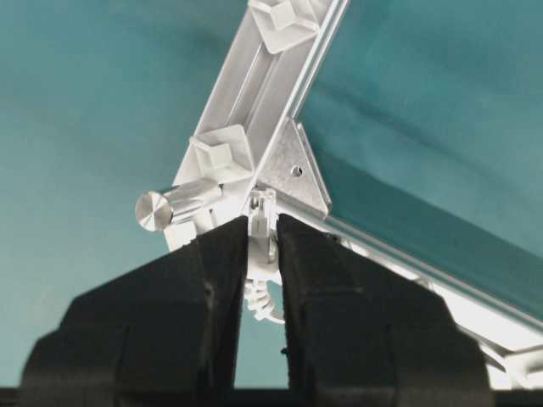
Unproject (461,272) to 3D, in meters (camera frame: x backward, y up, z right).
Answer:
(-0.222, -0.025, 0.078)

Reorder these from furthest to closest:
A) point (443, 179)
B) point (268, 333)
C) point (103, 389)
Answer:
point (268, 333) → point (443, 179) → point (103, 389)

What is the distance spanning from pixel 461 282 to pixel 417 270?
0.03 metres

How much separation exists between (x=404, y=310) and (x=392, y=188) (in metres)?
0.15

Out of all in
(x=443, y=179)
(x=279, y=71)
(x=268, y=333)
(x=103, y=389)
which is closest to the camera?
(x=103, y=389)

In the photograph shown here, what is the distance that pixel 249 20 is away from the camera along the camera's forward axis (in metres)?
0.20

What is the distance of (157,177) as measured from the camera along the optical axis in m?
0.25

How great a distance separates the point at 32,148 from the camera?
26.0cm

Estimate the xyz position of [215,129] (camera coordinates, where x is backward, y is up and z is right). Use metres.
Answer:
(-0.207, 0.031, -0.020)

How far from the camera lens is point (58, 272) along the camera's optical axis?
10.36 inches

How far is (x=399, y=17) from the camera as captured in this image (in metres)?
0.22

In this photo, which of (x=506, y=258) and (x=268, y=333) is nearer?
(x=506, y=258)

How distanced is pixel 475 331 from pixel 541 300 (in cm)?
4.1

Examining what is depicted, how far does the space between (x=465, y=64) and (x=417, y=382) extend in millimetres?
176

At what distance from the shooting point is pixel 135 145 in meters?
0.25

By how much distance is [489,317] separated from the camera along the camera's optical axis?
7.62 inches

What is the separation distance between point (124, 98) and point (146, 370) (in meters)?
0.20

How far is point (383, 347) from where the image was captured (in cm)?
7.4

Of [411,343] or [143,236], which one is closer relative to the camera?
[411,343]

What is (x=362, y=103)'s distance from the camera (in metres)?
0.22

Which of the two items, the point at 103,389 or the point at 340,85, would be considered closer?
the point at 103,389

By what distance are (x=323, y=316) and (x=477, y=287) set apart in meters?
0.16

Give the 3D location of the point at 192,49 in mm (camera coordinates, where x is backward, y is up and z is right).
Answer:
(-238, 70, -33)
